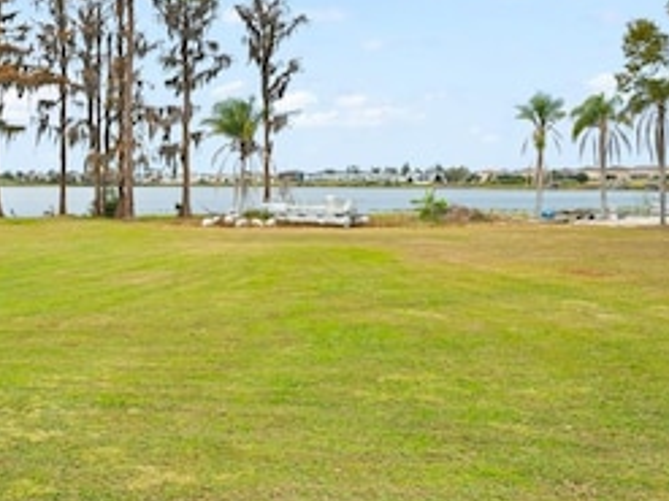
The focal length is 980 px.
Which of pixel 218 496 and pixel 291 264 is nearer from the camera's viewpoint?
pixel 218 496

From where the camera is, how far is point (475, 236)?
32967 millimetres

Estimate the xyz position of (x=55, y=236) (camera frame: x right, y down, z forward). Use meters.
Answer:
(-8.98, -0.44, 30.94)

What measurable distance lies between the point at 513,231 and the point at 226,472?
1263 inches

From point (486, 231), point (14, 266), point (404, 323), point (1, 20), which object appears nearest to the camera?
point (404, 323)

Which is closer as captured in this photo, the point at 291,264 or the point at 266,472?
the point at 266,472

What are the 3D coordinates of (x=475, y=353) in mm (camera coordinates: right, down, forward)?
(1527, 1121, 11095)

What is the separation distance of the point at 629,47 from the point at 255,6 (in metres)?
20.4

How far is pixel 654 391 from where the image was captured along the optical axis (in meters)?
9.39

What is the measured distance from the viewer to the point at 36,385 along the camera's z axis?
8913mm

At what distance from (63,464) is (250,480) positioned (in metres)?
1.29

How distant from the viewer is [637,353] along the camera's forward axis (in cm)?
1131

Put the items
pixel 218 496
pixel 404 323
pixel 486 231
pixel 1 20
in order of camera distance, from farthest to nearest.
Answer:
pixel 1 20
pixel 486 231
pixel 404 323
pixel 218 496

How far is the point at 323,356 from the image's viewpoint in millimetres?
10741

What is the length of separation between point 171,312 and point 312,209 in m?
26.6

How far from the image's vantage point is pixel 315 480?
6.35m

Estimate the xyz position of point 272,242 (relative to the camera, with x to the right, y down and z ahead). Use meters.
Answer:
(-1.88, -0.26, 28.91)

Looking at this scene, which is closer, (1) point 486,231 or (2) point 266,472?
(2) point 266,472

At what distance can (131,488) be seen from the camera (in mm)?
6064

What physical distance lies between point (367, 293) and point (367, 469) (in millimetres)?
9470

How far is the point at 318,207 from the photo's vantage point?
40702 mm

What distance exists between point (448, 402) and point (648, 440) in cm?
172
